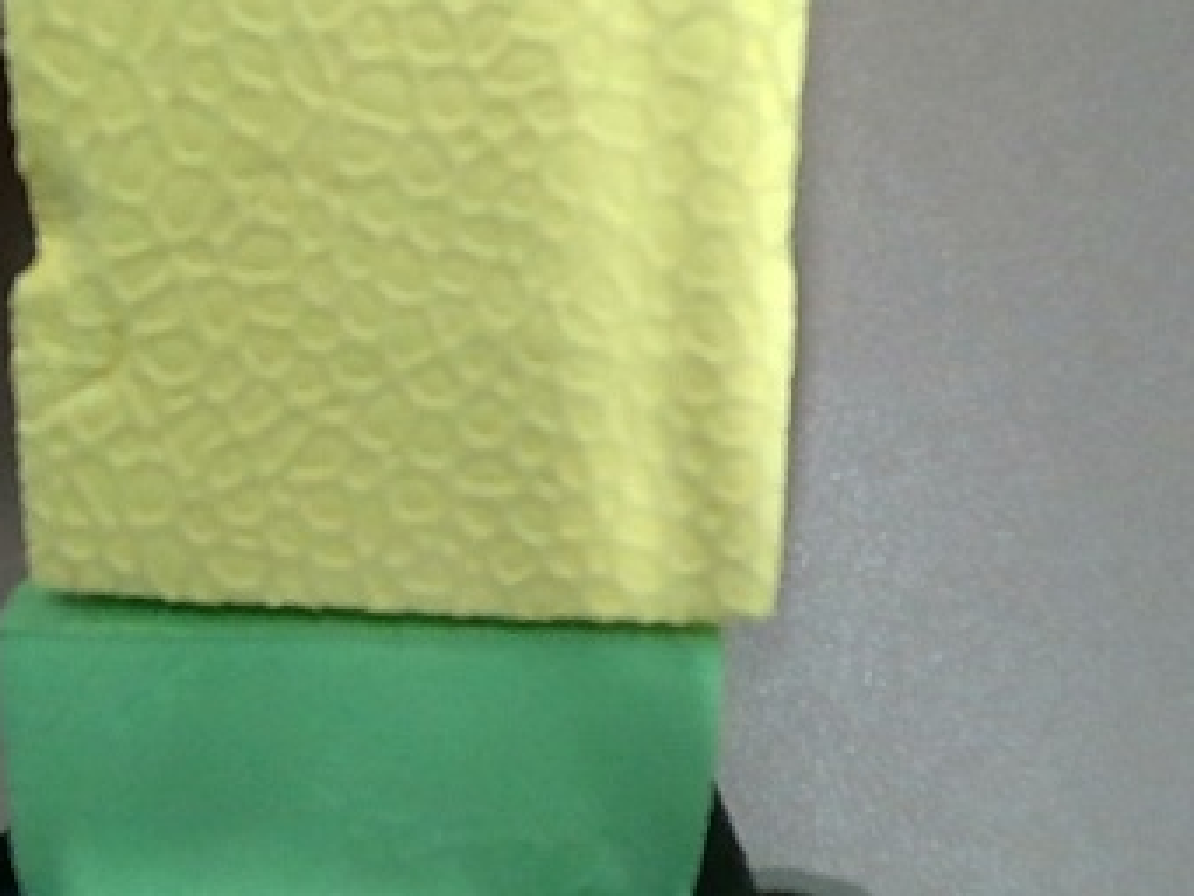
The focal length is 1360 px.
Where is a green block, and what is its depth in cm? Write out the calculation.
Location: (355, 873)
Endpoints: (19, 866), (695, 866)
Span in the image = 695 - 19 = 676 px
True span ≈ 6.0 cm
Distance from the camera = focal length * true span / span in the image = 1360 * 6.0 / 676 = 12.1 cm
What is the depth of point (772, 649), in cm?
17.0
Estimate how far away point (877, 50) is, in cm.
15.3
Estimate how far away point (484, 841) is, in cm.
11.8
